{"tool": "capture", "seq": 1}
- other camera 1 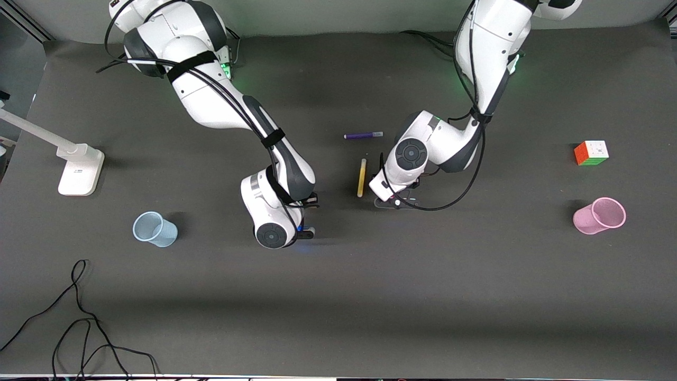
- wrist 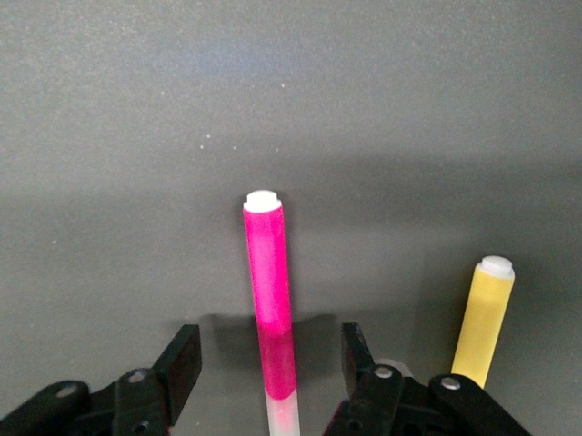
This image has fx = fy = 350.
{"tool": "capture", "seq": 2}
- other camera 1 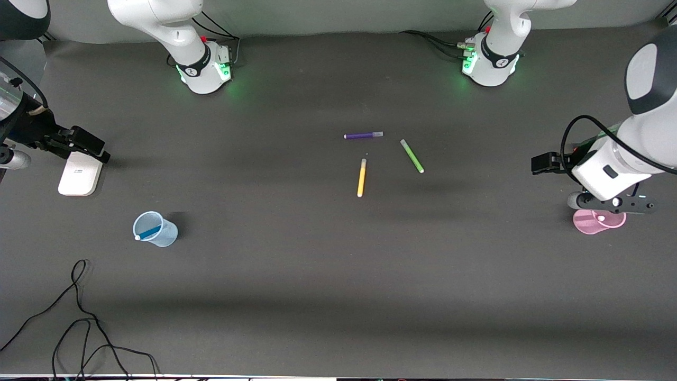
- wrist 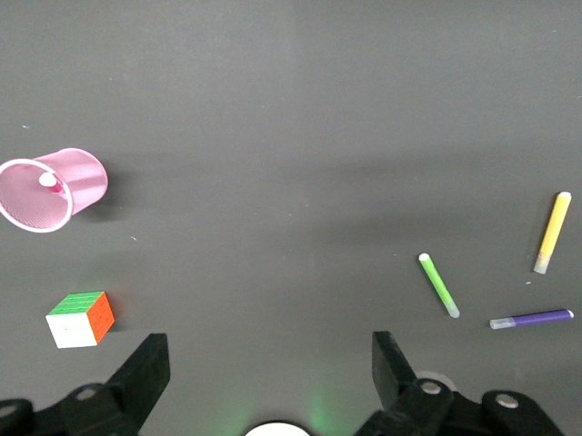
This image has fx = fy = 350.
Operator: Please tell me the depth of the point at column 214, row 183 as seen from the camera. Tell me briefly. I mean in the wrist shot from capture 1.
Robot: Close to 5.8 inches.
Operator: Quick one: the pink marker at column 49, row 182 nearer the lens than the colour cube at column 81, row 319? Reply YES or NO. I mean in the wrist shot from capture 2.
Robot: YES
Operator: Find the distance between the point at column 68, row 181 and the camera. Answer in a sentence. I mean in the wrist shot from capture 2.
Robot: The depth is 16.3 inches.
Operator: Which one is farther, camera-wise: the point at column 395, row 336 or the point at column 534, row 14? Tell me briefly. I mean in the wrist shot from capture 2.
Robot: the point at column 395, row 336
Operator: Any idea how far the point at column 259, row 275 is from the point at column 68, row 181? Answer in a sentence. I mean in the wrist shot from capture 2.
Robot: My estimate is 11.4 inches.
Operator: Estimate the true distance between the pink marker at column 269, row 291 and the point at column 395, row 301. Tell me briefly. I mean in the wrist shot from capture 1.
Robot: 2.4 inches
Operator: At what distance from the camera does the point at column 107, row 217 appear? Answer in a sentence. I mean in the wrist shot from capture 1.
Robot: The point at column 107, row 217 sits about 5.9 inches away.
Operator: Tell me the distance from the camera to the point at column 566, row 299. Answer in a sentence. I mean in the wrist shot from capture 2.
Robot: It's 23.0 inches away.
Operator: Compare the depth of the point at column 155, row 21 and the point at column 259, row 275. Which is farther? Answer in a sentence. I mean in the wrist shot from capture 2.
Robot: The point at column 259, row 275 sits farther back.
